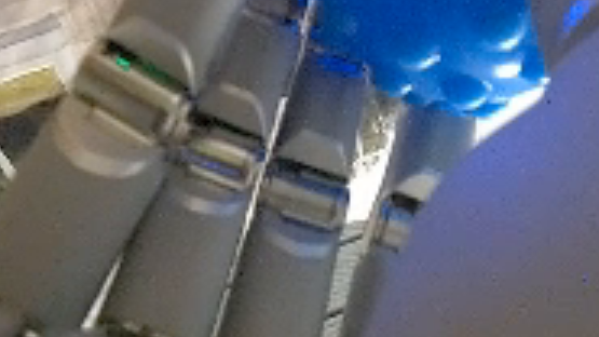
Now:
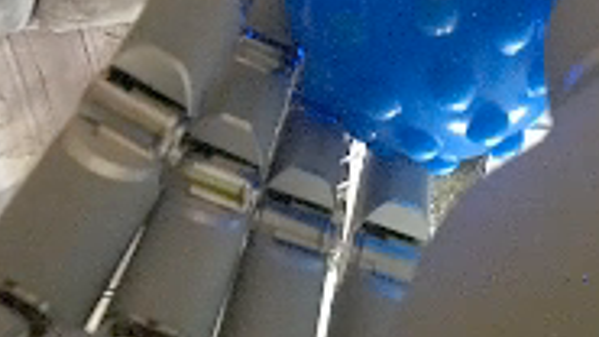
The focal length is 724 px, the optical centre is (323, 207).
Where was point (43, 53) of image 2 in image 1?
out of view
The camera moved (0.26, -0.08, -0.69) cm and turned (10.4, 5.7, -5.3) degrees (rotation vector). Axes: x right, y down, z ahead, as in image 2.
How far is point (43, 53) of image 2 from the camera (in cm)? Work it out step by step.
Match in image 1: out of view, so can't triangulate
Depth: about 58.6 cm
